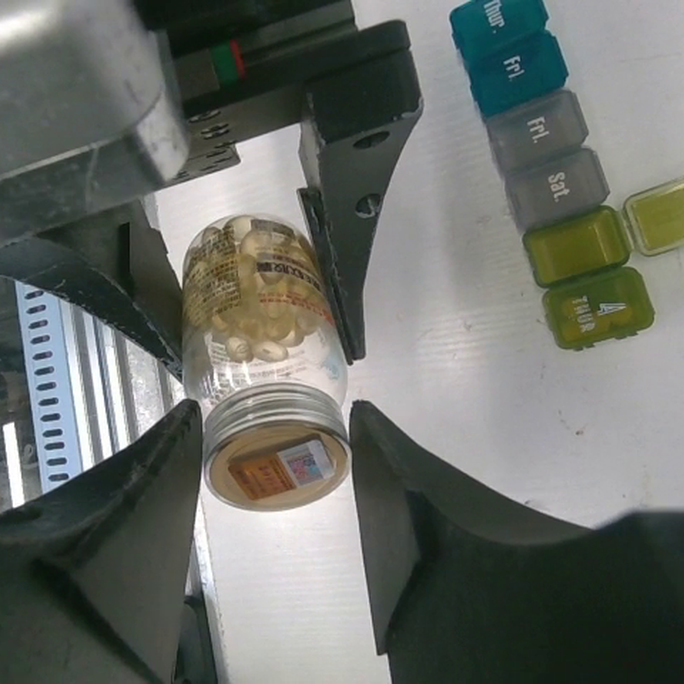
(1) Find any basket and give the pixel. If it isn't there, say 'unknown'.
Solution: unknown
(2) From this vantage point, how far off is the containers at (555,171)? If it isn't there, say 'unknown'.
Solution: About 9.9 inches.
